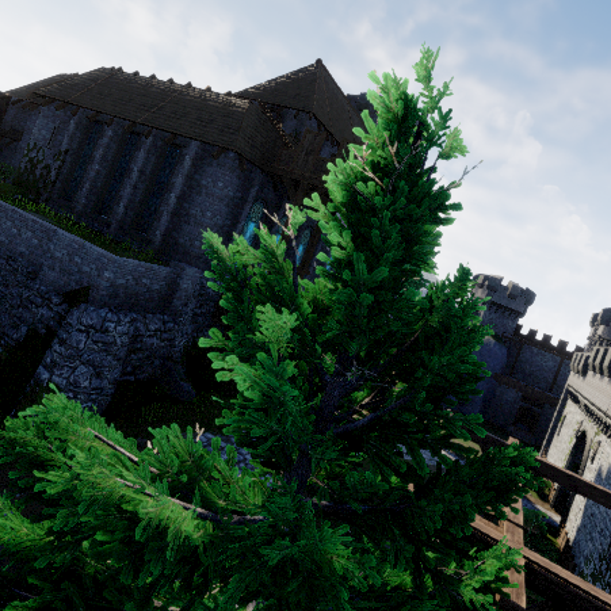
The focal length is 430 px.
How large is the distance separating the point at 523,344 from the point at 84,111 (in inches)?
2183

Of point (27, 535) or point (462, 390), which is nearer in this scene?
point (462, 390)

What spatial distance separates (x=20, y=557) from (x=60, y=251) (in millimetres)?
16717

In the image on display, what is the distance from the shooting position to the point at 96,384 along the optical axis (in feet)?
53.2

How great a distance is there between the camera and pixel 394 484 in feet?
12.1

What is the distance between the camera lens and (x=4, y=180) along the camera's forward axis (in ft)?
97.0

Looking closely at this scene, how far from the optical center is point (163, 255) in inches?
856

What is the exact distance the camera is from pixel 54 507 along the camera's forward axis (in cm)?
325

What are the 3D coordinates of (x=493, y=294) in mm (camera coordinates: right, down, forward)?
(25135, -1585, 55488)

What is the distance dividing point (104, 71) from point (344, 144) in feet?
56.6

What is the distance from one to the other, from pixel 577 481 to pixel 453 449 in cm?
950

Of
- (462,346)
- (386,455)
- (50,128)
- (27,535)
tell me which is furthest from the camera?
(50,128)

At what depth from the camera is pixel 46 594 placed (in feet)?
10.6

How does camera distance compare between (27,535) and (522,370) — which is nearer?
(27,535)

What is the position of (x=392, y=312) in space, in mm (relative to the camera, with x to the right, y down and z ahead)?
(577, 34, 2807)

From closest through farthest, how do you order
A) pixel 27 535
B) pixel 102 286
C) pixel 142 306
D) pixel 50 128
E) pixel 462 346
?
pixel 462 346 < pixel 27 535 < pixel 102 286 < pixel 142 306 < pixel 50 128

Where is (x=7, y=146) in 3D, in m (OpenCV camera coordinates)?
(-21.81, -11.88, 33.42)

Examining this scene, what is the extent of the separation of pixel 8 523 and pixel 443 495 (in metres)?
3.06

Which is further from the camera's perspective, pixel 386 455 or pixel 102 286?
pixel 102 286

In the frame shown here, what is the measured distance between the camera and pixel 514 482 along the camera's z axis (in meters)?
2.89

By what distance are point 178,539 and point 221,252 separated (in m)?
1.77

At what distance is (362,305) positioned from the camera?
2839 mm

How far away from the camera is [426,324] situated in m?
3.28
